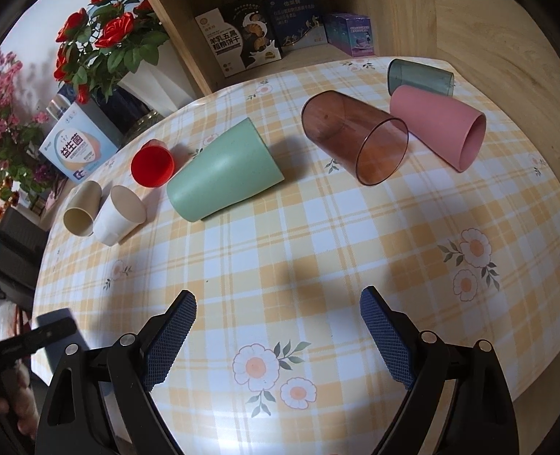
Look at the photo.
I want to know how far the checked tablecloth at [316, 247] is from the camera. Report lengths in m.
0.186 meters.

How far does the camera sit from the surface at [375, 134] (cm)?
18.2 centimeters.

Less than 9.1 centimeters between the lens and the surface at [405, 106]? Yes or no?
No.

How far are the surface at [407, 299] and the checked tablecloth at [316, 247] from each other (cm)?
8.6 centimeters.

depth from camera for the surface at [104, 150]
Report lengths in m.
0.508 meters.

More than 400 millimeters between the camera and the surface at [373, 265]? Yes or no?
No.

